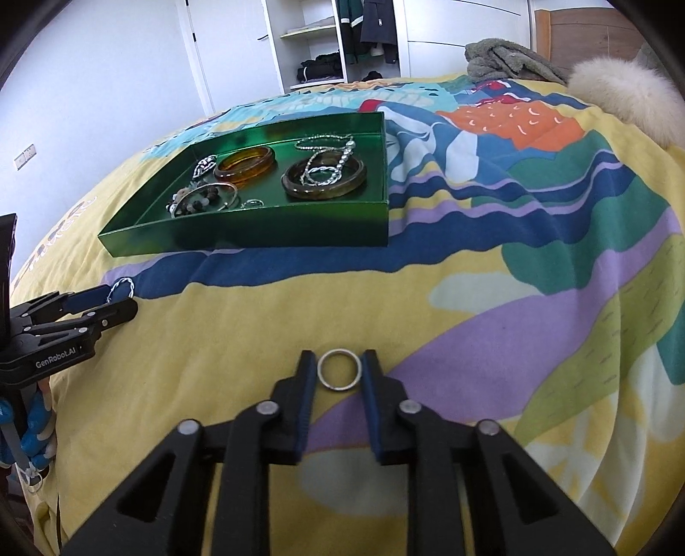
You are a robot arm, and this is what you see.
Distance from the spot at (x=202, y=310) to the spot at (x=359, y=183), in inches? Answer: 6 in.
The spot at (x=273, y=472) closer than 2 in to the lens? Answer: Nope.
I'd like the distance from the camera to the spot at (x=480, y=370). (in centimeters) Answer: 10 cm.
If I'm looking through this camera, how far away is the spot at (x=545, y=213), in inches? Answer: 6 in.
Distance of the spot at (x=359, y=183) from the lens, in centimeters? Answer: 21 cm.
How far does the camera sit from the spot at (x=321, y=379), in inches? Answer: 4 in.
